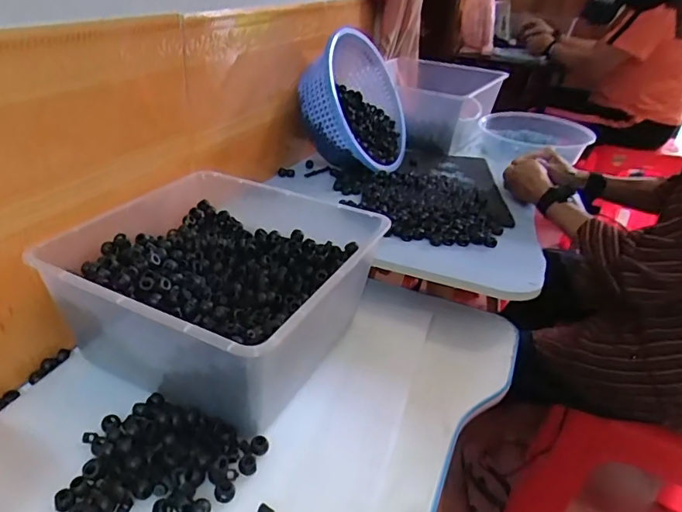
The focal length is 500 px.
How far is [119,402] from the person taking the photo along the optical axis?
502 mm

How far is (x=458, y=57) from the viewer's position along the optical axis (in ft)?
7.997

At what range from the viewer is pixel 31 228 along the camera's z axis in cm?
50.3

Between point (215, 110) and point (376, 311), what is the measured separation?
418mm

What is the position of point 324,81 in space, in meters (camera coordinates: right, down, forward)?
(-0.030, -0.309, 0.891)

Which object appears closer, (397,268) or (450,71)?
(397,268)

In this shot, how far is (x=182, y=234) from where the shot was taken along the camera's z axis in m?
0.655

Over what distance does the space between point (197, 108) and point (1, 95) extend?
0.326 metres

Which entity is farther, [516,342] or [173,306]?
[516,342]

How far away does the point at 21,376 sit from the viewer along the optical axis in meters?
0.529

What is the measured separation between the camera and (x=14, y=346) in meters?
0.511

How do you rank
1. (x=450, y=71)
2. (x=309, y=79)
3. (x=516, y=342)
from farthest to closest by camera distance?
1. (x=450, y=71)
2. (x=309, y=79)
3. (x=516, y=342)

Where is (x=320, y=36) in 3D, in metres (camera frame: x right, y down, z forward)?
(-0.044, -0.456, 1.044)

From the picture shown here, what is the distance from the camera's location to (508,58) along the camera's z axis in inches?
90.71

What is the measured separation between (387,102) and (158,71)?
23.49 inches

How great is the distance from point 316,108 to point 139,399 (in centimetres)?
60.7

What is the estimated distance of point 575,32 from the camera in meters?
2.085

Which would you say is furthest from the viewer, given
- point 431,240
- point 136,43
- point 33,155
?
point 431,240

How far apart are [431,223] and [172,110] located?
1.369ft

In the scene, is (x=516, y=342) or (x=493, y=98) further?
(x=493, y=98)

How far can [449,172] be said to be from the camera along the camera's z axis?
39.89 inches

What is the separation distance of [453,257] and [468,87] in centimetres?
80.1

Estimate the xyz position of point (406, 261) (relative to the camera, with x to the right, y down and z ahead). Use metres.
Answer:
(0.087, 0.007, 0.685)
